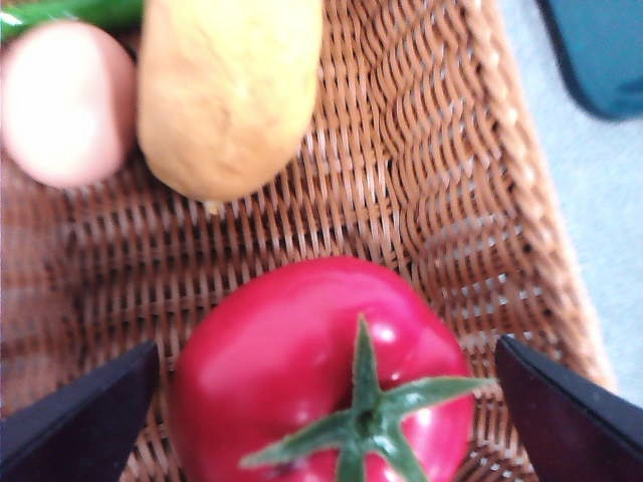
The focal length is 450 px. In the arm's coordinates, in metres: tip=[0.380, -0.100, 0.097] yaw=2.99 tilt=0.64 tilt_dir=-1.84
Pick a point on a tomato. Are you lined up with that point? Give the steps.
Tomato: at (264, 366)
Spot straight below the gripper: (332, 350)
Error right in the picture ≈ -0.018 m
Error up in the picture ≈ -0.004 m
Picture right, in the arm's axes = (cos(yaw), sin(yaw)) = (cos(2.99), sin(2.99)) = (-0.989, 0.151)
Picture up, in the arm's axes = (-sin(yaw), cos(yaw)) = (-0.151, -0.989)
Move = error right × picture right + error up × picture up = -0.018 × (-0.989, 0.151) + (-0.004) × (-0.151, -0.989) = (0.018, 0.001) m
Target = tip + move = (0.380, -0.100) + (0.018, 0.001) = (0.398, -0.099) m
Distance to move = √(0.018² + 0.001²) = 0.018 m
Lined up (within 0.02 m)? 0.018 < 0.02, so yes
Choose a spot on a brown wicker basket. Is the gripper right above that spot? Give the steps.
Brown wicker basket: at (416, 176)
Spot straight below the gripper: (332, 350)
Error right in the picture ≈ 0.039 m
Error up in the picture ≈ 0.073 m
Picture right, in the arm's axes = (cos(yaw), sin(yaw)) = (cos(2.99), sin(2.99)) = (-0.989, 0.151)
Picture up, in the arm's axes = (-sin(yaw), cos(yaw)) = (-0.151, -0.989)
Move = error right × picture right + error up × picture up = 0.039 × (-0.989, 0.151) + 0.073 × (-0.151, -0.989) = (-0.050, -0.066) m
Target = tip + move = (0.380, -0.100) + (-0.050, -0.066) = (0.330, -0.166) m
Distance to move = √((-0.050)² + (-0.066)²) = 0.083 m
Lined up (within 0.02 m)? 0.083 ≥ 0.02, so no
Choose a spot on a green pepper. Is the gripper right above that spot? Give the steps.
Green pepper: at (111, 17)
Spot straight below the gripper: (332, 350)
Error right in the picture ≈ -0.081 m
Error up in the picture ≈ 0.125 m
Picture right, in the arm's axes = (cos(yaw), sin(yaw)) = (cos(2.99), sin(2.99)) = (-0.989, 0.151)
Picture up, in the arm's axes = (-sin(yaw), cos(yaw)) = (-0.151, -0.989)
Move = error right × picture right + error up × picture up = -0.081 × (-0.989, 0.151) + 0.125 × (-0.151, -0.989) = (0.061, -0.136) m
Target = tip + move = (0.380, -0.100) + (0.061, -0.136) = (0.441, -0.236) m
Distance to move = √(0.061² + (-0.136)²) = 0.149 m
Lined up (within 0.02 m)? 0.149 ≥ 0.02, so no
